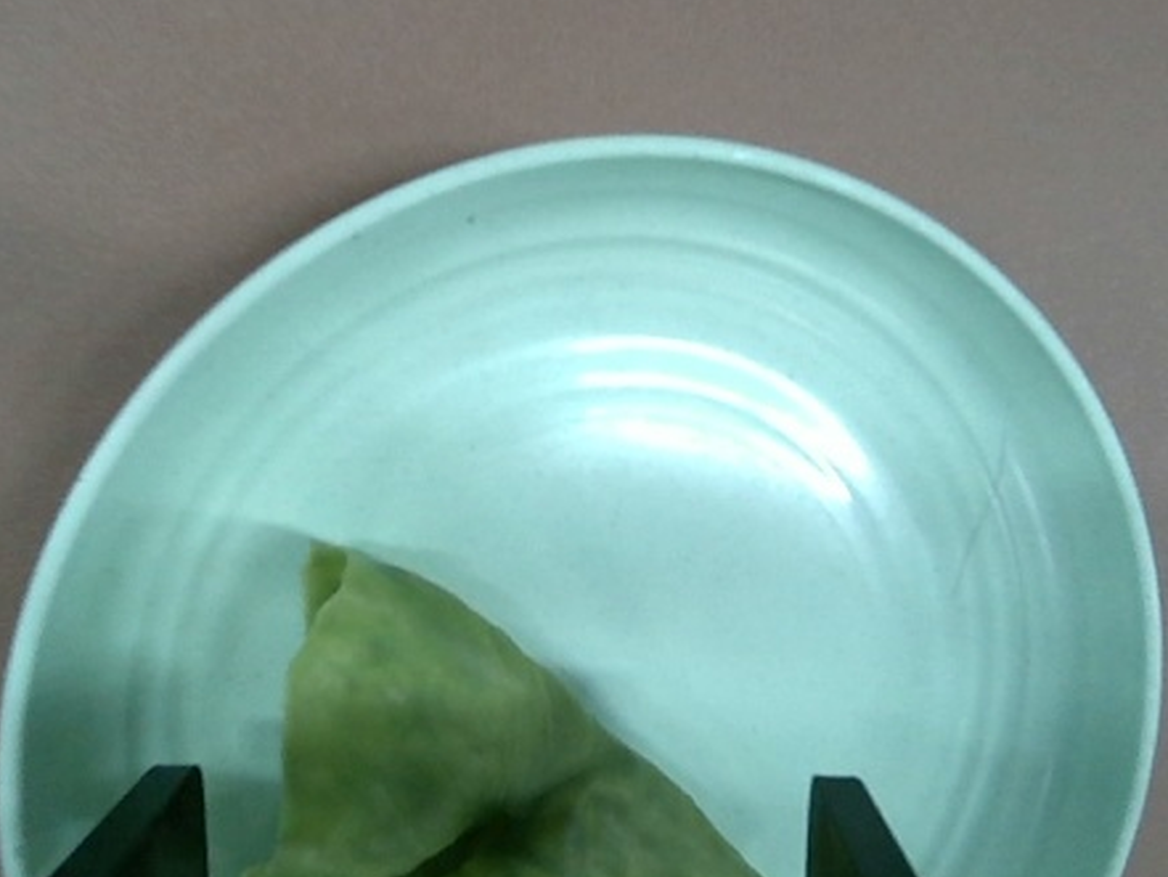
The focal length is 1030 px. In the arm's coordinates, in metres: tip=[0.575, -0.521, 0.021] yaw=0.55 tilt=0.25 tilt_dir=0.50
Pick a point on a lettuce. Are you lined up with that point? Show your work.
Lettuce: at (488, 851)
Going straight down, the gripper lands at: (507, 823)
Error right in the picture: about -0.004 m
Error up in the picture: about -0.001 m
Picture right, in the arm's axes = (cos(yaw), sin(yaw)) = (cos(0.55), sin(0.55)) = (0.853, 0.523)
Picture up, in the arm's axes = (-sin(yaw), cos(yaw)) = (-0.523, 0.853)
Move = error right * picture right + error up * picture up = -0.004 * (0.853, 0.523) + (-0.001) * (-0.523, 0.853) = (-0.003, -0.003) m
New position = tip + move = (0.575, -0.521) + (-0.003, -0.003) = (0.572, -0.524) m
Distance to move = sqrt((-0.003)^2 + (-0.003)^2) = 0.004 m
Lined up (within 0.02 m)? 0.004 < 0.02, so yes
